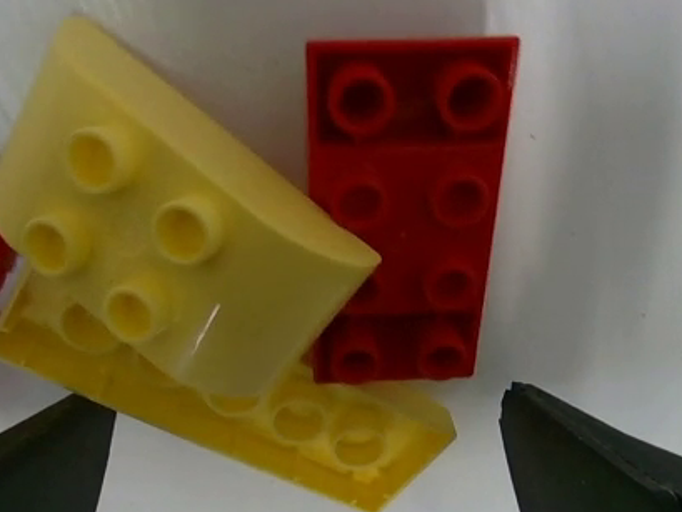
[request] relative to the red lego located at (406, 115), is the pale yellow lego located at (130, 200) down or up in the photo
[reply] down
[request] Based on this photo, does the end effector appear right of the pale yellow lego located at (130, 200)?
[reply] yes
[request] Pretend the robot grabs the red lego located at (406, 115) and brings it to the pale yellow lego located at (130, 200). Does the gripper carry it left or right in the frame?
[reply] left
[request] Advancing 1.9 cm: do the gripper fingertips pass the red lego located at (406, 115)?
[reply] yes
